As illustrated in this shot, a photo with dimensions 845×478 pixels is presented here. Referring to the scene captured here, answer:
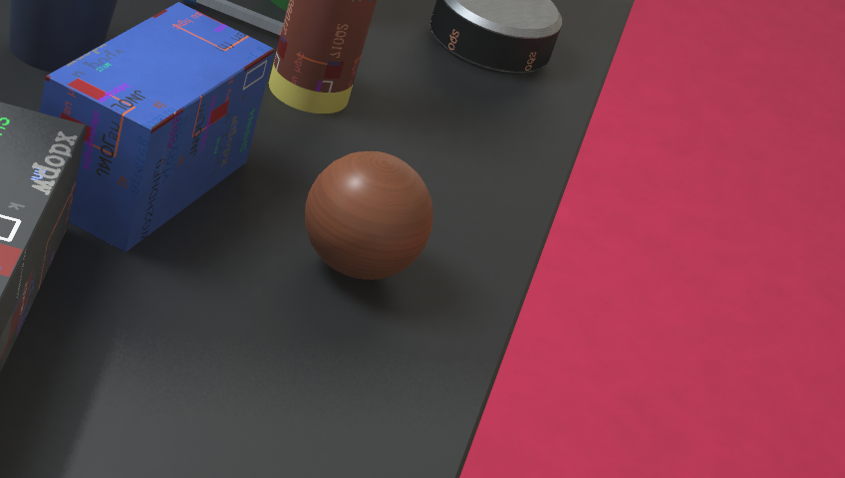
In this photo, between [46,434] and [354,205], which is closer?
[46,434]

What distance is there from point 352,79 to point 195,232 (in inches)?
7.12

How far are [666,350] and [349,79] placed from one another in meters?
1.418

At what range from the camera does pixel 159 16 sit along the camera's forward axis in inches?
35.94

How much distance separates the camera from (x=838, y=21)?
3500 mm

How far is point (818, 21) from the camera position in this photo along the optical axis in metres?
3.472

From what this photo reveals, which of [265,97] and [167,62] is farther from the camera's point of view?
[265,97]

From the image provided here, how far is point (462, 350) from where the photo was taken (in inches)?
34.29

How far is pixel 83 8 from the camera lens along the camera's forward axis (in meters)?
0.958

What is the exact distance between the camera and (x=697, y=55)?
318.2 cm

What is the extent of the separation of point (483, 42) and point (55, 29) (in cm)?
29.0

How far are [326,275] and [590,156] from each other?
1897 mm

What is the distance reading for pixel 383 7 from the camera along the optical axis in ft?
3.821

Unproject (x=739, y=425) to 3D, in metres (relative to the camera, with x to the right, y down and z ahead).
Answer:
(0.421, 0.248, 2.268)

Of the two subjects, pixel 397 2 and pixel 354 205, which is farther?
pixel 397 2

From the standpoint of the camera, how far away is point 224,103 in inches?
35.01

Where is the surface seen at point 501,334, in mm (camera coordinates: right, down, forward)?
(41, 50, 891)
